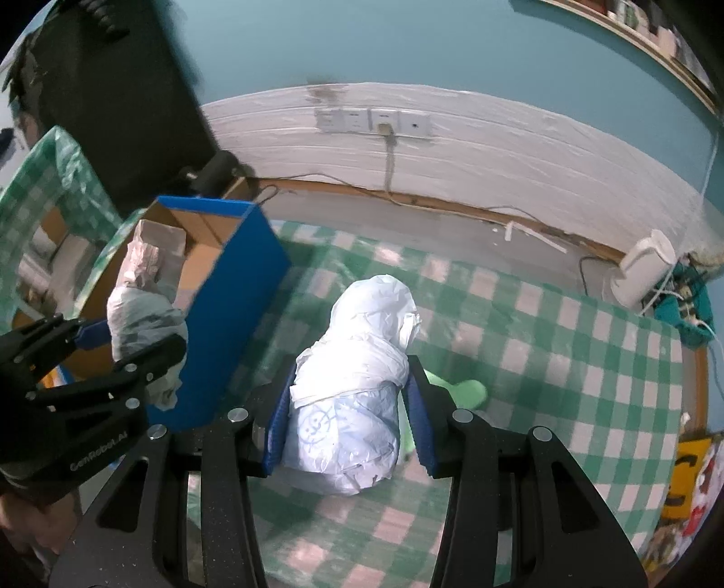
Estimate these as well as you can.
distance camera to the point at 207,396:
10.3 inches.
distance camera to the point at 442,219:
33.7 inches.
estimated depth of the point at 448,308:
11.8 inches.
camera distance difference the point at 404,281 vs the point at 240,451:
10.0 inches.
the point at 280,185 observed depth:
41.4 inches.
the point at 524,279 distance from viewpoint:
11.2 inches.
